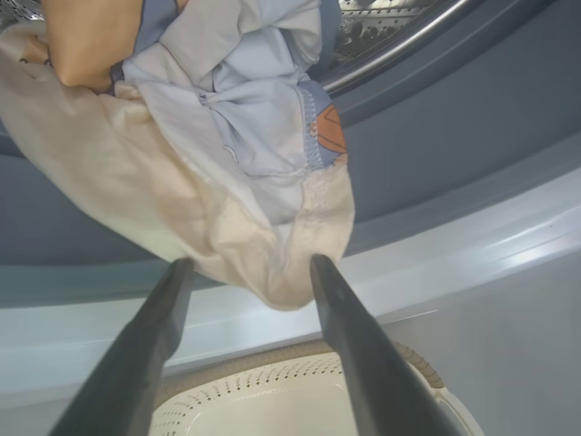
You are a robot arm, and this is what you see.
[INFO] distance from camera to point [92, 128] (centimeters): 12
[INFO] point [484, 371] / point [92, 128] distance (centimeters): 52
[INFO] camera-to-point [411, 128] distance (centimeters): 15
